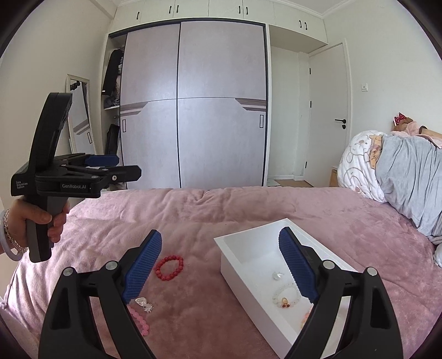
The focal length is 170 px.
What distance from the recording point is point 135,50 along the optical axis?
4.067ft

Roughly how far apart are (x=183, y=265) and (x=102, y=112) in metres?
1.934

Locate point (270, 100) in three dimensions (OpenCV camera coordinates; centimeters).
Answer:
(52.2, -87.9, 158.6)

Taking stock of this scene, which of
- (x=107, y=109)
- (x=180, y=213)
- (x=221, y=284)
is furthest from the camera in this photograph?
(x=107, y=109)

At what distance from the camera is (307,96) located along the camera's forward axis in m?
2.090

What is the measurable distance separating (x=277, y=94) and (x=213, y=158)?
1.385m

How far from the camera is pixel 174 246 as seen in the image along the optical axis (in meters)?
0.397

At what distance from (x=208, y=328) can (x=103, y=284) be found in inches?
9.72

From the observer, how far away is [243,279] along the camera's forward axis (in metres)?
0.214

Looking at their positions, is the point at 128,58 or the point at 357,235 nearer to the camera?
the point at 357,235

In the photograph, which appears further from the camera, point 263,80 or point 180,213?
point 263,80

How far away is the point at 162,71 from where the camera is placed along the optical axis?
1380 mm

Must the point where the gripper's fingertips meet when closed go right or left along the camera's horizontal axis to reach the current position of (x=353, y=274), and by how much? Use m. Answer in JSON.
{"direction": "right", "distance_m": 0.071}

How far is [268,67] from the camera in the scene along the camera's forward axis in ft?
4.742

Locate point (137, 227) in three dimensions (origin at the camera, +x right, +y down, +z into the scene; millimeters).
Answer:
(-246, 129, 446)

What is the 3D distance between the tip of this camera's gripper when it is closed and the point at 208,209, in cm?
42.0

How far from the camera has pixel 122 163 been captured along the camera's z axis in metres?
1.679

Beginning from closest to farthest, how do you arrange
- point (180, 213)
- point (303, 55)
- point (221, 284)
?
point (221, 284), point (180, 213), point (303, 55)

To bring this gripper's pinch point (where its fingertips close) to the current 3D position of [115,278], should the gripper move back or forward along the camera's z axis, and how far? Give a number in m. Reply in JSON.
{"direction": "back", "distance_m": 0.064}

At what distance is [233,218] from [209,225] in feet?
0.256

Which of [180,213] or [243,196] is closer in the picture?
[180,213]

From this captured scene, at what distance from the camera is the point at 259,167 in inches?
72.29

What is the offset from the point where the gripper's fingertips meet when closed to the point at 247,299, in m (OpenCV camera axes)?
(0.041, 0.147, 0.091)

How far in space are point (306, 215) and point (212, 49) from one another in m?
1.731

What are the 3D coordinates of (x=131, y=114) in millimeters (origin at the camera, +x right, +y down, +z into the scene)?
(-941, -730, 1510)

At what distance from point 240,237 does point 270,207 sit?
0.899 ft

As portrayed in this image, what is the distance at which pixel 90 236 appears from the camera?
36.4cm
